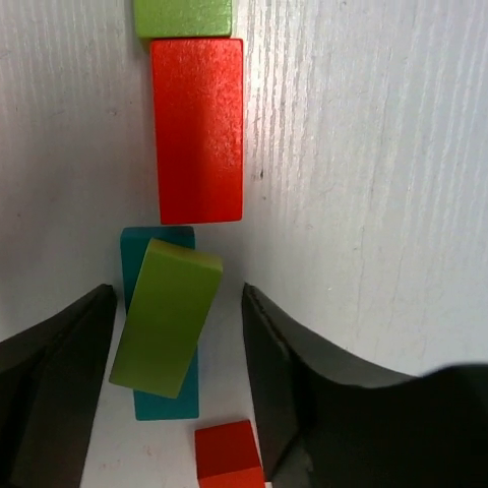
- camera frame: the location of the red block near <197, 71> relative to the small red cube near <227, 449>, as left/right, up/down, forward/back distances? No need to be exact.
- left 12mm / up 128mm / back 55mm
- gripper too close to the teal block near <151, 407>. which way should it move sideways, left or right?
- right
- The green wooden cube near <159, 17> stays put while the teal block near <151, 407> is moved to it. Is that move closer to the camera or farther from the camera?
- closer
